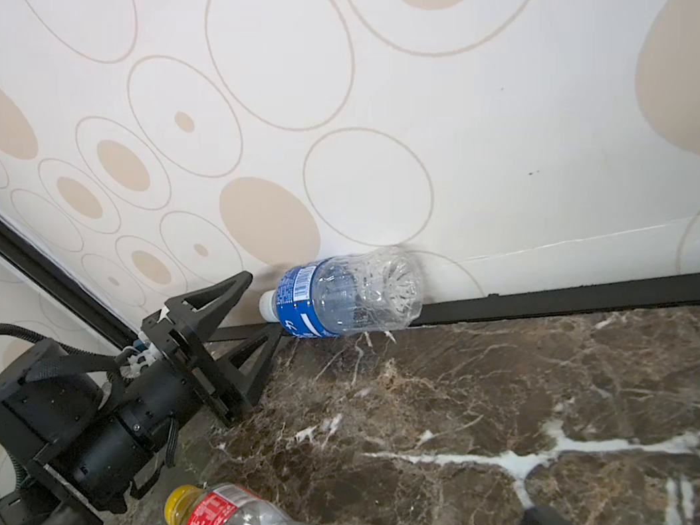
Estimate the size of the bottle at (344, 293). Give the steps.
True size ≈ 15.8 cm
Edges: (259, 305), (422, 284)
Size in the image = √((422 - 259)² + (305 - 284)²) = 164 px
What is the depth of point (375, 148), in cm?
31.3
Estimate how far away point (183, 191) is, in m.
0.434
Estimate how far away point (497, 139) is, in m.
0.273
